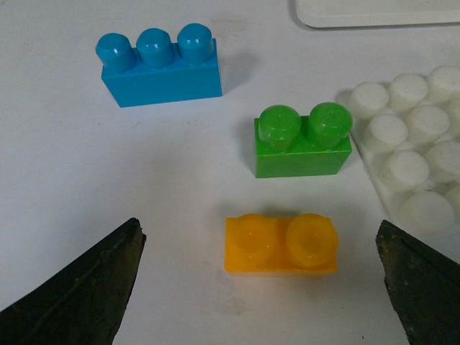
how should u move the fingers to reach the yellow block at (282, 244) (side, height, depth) right 1.9 cm / down 4.3 cm / forward 3.8 cm
